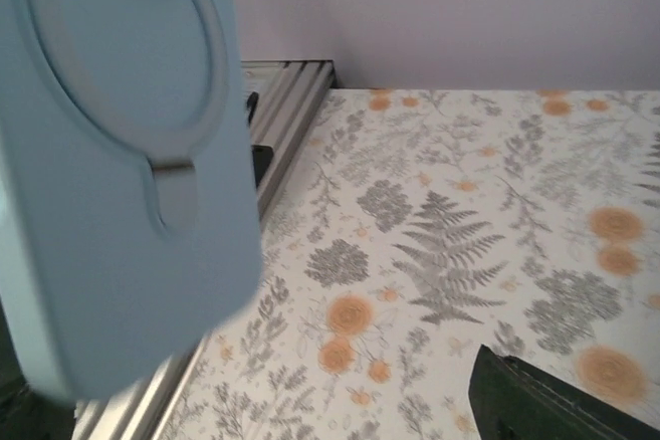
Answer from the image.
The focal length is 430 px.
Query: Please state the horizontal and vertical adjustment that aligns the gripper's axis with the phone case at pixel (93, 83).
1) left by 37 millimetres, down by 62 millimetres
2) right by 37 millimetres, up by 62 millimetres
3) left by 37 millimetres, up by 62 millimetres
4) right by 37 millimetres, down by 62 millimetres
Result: 3
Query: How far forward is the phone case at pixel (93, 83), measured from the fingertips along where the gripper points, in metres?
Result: 0.016 metres.
